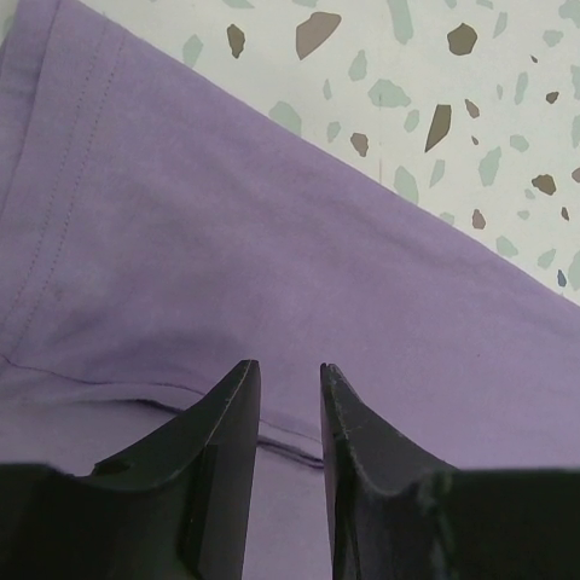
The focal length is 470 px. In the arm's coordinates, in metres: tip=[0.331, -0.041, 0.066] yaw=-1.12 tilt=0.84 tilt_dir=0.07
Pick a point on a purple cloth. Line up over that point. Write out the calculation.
Purple cloth: pixel (131, 236)
Spot straight below the gripper: (242, 340)
Gap right in the picture ≈ -0.043 m
Gap up in the picture ≈ 0.043 m
Picture right, in the arm's axes = (cos(yaw), sin(yaw)) = (cos(-1.12), sin(-1.12)) = (0.436, -0.900)
Picture up, in the arm's axes = (-sin(yaw), cos(yaw)) = (0.900, 0.436)
Move = gap right * picture right + gap up * picture up = -0.043 * (0.436, -0.900) + 0.043 * (0.900, 0.436) = (0.020, 0.057) m
Target = tip + move = (0.331, -0.041) + (0.020, 0.057) = (0.351, 0.016) m
Distance to move = sqrt(0.020^2 + 0.057^2) = 0.060 m
Lined up already (within 0.02 m)? 0.060 >= 0.02, so no
